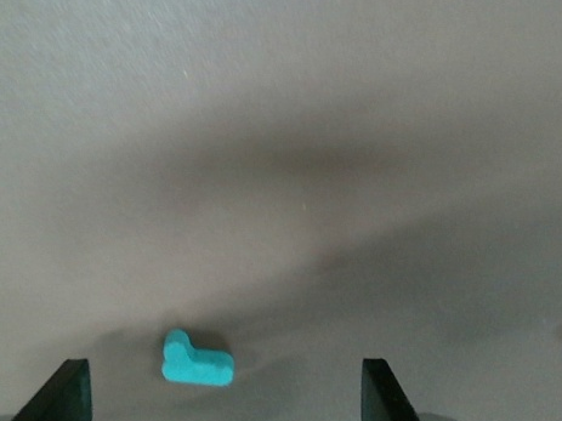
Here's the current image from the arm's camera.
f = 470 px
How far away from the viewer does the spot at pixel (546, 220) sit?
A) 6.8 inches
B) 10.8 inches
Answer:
A) 6.8 inches
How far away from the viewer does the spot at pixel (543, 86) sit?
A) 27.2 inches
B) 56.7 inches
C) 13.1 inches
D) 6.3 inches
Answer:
D) 6.3 inches
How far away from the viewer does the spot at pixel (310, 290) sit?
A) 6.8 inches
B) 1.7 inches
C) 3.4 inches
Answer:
A) 6.8 inches
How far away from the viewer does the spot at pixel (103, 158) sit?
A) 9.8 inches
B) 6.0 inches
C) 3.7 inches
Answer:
B) 6.0 inches
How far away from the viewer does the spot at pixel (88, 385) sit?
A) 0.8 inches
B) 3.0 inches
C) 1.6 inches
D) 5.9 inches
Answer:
D) 5.9 inches
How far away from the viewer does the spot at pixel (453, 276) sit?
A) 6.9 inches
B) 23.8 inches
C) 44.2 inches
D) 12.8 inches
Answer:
A) 6.9 inches
